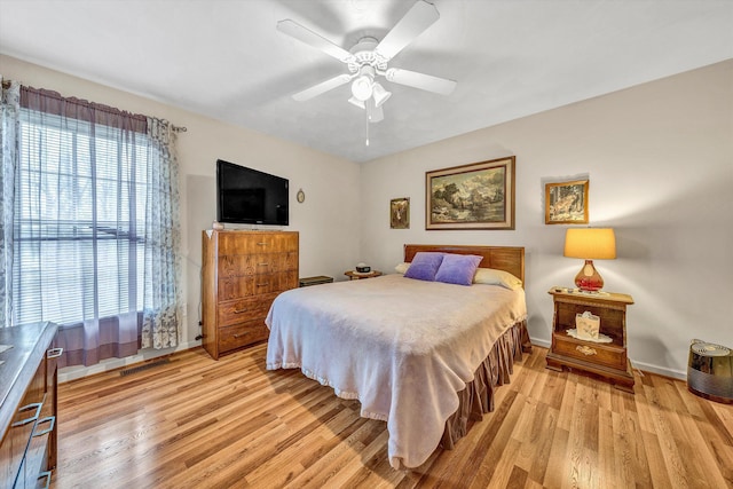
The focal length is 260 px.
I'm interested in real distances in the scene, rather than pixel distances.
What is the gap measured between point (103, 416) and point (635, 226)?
4.52m

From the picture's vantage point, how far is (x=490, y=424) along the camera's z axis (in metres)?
1.72

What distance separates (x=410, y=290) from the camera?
2553 mm

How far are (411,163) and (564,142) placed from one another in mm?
1885

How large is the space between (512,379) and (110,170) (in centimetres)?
404

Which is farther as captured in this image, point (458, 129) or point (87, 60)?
point (458, 129)

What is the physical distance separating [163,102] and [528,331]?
4651 millimetres

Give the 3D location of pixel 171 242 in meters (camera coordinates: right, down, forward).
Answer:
(-1.99, -0.02, 2.66)

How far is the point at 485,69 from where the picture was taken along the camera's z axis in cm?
212

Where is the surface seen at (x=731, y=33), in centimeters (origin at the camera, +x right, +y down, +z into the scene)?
(247, -143, 176)

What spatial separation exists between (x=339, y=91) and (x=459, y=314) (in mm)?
2215

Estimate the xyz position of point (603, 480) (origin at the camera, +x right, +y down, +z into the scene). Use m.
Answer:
(1.20, 1.20, 1.32)

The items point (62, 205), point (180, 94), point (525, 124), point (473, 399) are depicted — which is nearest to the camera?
point (473, 399)

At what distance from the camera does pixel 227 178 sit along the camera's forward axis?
9.63ft

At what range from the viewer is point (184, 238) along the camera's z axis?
284 cm

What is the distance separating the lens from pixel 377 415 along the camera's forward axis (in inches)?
58.5

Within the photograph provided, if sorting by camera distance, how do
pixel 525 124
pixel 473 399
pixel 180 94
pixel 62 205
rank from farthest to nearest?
pixel 525 124, pixel 180 94, pixel 62 205, pixel 473 399

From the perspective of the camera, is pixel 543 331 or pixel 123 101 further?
pixel 543 331

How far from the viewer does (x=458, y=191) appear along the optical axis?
11.5 feet

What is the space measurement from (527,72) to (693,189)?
1686mm

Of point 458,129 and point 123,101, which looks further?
point 458,129

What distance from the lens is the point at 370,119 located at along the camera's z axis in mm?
2311

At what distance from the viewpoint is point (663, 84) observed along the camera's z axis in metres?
2.26
